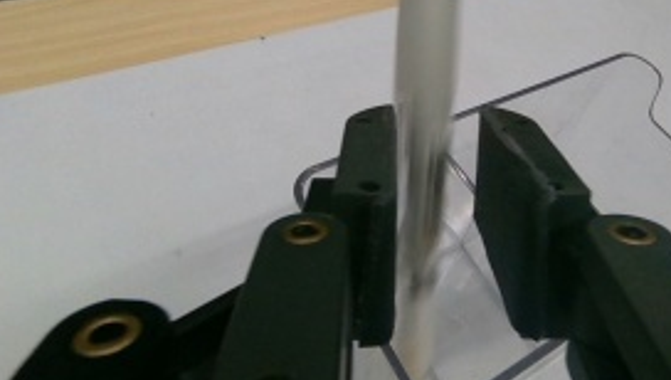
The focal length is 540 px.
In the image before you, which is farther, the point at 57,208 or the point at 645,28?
the point at 645,28

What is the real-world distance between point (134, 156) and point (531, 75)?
0.717ft

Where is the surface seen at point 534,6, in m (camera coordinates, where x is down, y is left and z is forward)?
(-0.124, -0.134, 0.341)

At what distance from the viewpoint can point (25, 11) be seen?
12.61 inches

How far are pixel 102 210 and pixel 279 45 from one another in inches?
4.96

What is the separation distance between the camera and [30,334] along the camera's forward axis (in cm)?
20.2

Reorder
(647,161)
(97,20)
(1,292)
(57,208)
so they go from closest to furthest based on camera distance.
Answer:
(647,161) → (1,292) → (57,208) → (97,20)

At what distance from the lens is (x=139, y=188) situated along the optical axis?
238mm

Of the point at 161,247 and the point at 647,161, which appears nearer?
the point at 647,161

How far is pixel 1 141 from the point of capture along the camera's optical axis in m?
0.24

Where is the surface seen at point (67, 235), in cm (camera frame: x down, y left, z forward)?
(1.7, 10.3, 22.4)

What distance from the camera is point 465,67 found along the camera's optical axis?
300 mm

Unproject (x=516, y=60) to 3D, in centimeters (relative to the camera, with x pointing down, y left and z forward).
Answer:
(-7.8, -11.0, 30.9)

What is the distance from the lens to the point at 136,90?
0.882 feet

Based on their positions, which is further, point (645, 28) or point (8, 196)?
point (645, 28)

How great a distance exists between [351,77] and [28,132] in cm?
15.1

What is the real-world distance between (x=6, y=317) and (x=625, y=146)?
0.22 m

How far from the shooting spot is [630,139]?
0.17 m

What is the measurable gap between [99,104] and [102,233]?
0.07m

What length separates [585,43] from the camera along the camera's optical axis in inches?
12.85

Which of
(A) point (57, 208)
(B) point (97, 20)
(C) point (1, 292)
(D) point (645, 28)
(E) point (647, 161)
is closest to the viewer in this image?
(E) point (647, 161)

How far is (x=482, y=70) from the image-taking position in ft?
0.99
